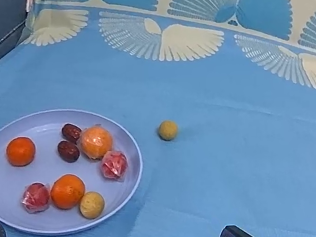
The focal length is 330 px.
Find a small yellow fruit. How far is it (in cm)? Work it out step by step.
Pixel: (91, 205)
Endpoints: (87, 218), (96, 192)
Size in pixels = sqrt((96 - 87)^2 + (218 - 192)^2) = 28 px
True size: about 2.9 cm
Depth = focal length * true size / size in pixels = 330 * 2.9 / 28 = 34.2 cm
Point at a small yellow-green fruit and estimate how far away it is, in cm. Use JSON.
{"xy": [167, 129], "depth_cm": 43.2}
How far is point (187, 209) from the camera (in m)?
0.350
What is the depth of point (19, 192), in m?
0.364
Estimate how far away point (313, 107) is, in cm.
48.1
